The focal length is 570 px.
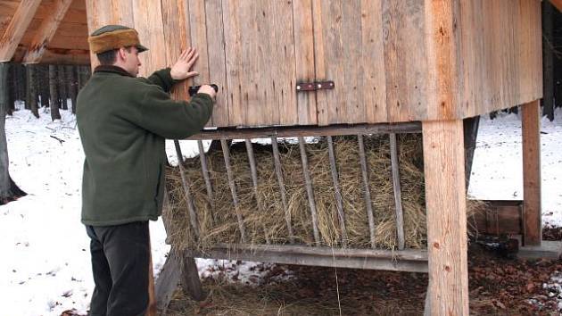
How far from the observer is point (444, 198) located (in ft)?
12.0

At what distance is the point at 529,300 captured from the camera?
18.7 feet

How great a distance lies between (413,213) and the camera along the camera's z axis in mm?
4148

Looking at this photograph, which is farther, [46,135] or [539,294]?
[46,135]

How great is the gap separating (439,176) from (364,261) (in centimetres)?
108

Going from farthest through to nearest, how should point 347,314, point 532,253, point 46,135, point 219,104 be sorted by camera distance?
point 46,135
point 532,253
point 347,314
point 219,104

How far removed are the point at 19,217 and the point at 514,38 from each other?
7.53 meters

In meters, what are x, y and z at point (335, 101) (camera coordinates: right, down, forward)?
(0.36, -0.37, 3.75)

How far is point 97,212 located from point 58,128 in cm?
2044

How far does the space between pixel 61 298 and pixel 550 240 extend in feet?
21.0

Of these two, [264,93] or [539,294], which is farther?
[539,294]

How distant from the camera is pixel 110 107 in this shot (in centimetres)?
342

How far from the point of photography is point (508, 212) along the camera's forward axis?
285 inches

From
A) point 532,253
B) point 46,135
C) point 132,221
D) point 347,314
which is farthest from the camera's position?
point 46,135

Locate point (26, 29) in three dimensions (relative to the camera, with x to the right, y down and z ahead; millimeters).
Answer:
(-2094, -1060, 4664)

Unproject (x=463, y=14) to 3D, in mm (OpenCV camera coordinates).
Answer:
(1161, -911, 3609)

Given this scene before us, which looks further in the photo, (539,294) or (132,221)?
(539,294)

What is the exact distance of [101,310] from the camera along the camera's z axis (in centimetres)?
389

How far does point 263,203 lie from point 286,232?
0.31m

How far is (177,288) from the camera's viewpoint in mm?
6211

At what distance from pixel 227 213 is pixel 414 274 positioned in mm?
2975

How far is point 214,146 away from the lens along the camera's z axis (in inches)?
213

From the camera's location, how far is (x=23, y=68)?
3394 centimetres
